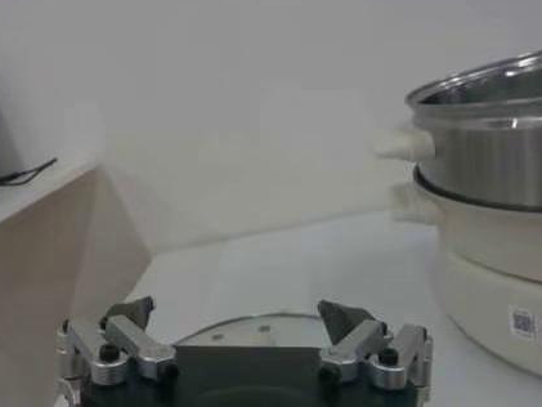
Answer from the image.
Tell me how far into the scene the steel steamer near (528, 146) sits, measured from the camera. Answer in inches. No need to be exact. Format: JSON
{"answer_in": 11}
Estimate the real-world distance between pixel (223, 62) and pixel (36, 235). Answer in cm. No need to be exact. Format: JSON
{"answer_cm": 51}
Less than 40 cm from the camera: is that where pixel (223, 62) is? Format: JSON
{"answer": false}
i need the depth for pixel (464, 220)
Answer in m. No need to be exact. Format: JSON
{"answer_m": 0.35}
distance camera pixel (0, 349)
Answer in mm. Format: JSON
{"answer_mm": 914}
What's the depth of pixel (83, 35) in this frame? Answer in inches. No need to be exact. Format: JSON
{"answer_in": 28}
